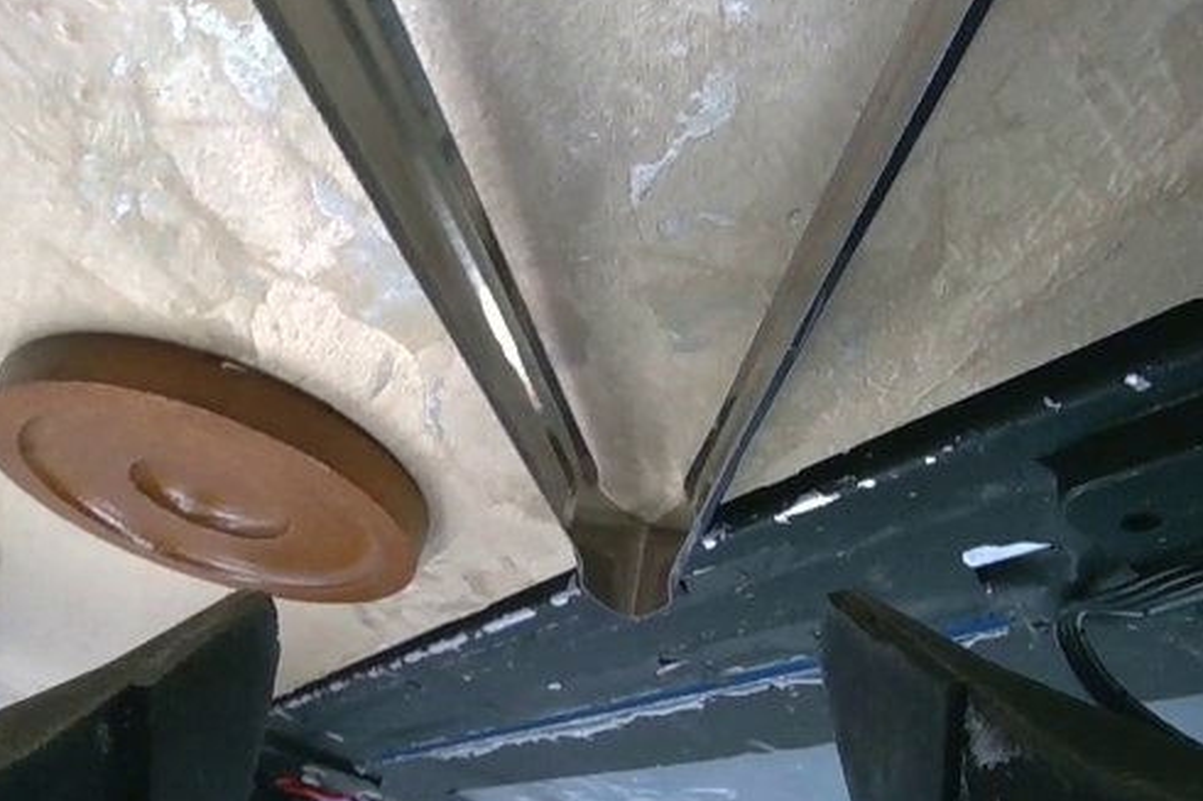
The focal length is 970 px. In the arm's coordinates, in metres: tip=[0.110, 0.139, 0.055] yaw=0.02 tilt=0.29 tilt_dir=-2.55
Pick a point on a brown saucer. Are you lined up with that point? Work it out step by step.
Brown saucer: at (192, 459)
Where the gripper would land: (615, 361)
Offset right in the image: about -0.096 m
Offset up in the image: about -0.050 m
Image right, in the arm's axes = (cos(yaw), sin(yaw)) = (cos(0.02), sin(0.02)) = (1.000, 0.020)
Image up, in the arm's axes = (-sin(yaw), cos(yaw)) = (-0.020, 1.000)
Move = offset right * image right + offset up * image up = -0.096 * (1.000, 0.020) + (-0.050) * (-0.020, 1.000) = (-0.095, -0.052) m
Target = tip + move = (0.110, 0.139) + (-0.095, -0.052) = (0.015, 0.087) m
Length of the move = sqrt((-0.095)^2 + (-0.052)^2) = 0.108 m
Lined up (within 0.02 m)? 0.108 >= 0.02, so no
